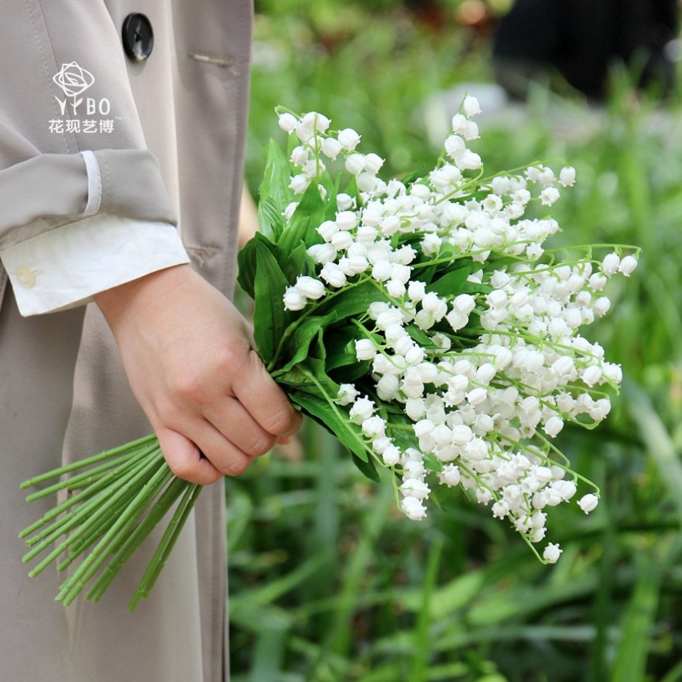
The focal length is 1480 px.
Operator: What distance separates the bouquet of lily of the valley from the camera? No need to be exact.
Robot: ~755mm
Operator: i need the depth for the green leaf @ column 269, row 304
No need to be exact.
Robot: ~799mm
